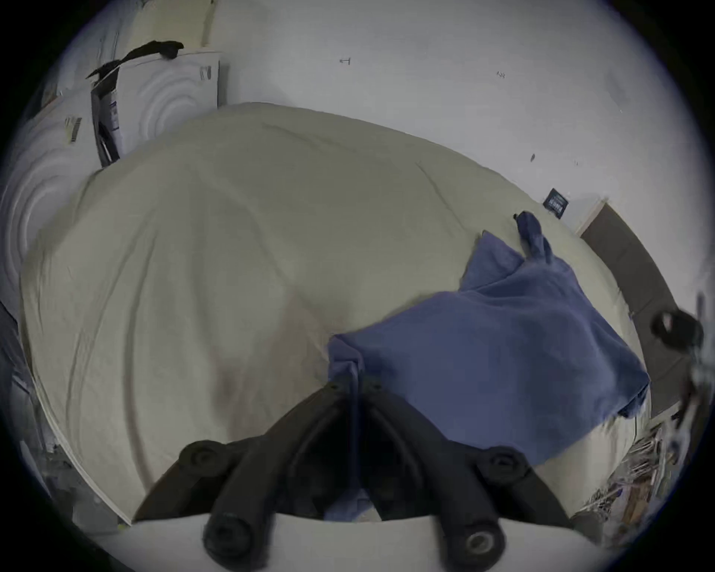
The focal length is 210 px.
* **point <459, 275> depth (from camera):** 0.204 m
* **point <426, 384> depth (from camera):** 0.129 m
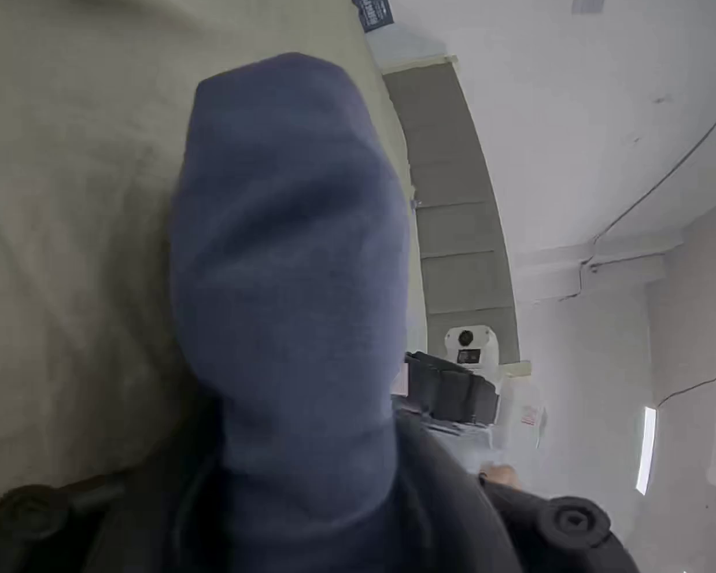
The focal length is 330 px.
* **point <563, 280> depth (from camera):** 5.119 m
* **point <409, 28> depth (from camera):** 0.985 m
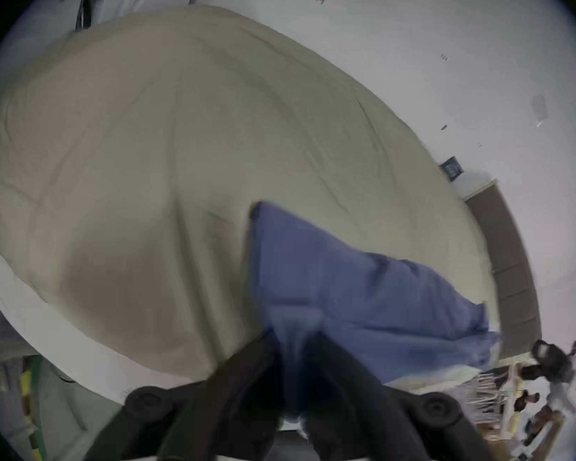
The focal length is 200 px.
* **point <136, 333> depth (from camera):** 0.080 m
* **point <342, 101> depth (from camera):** 0.376 m
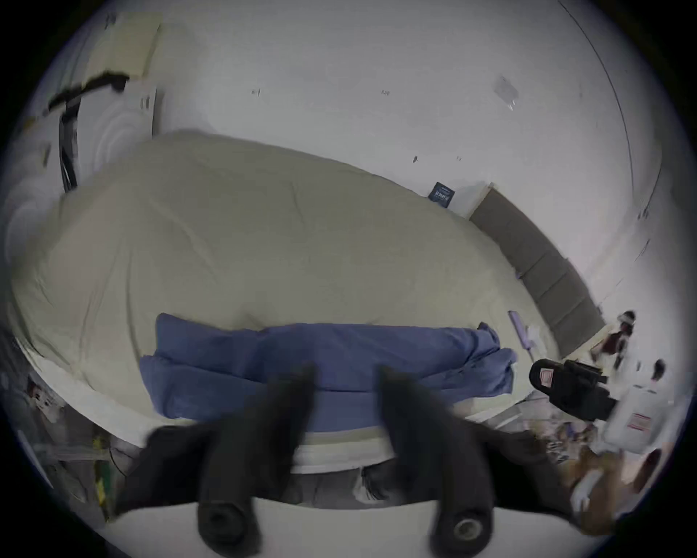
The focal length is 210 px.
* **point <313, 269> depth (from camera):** 0.372 m
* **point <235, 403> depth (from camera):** 0.154 m
